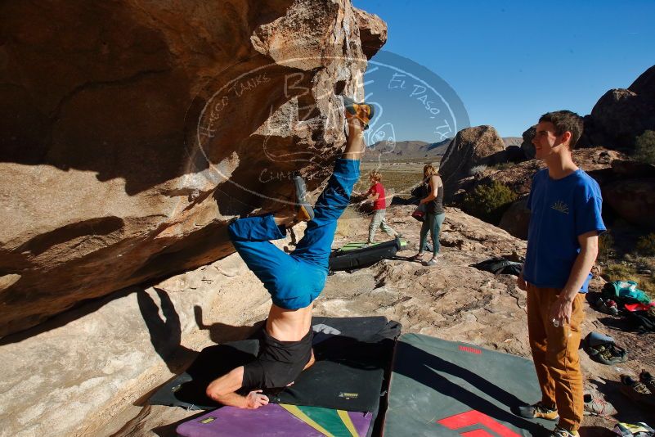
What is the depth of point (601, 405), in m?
2.91
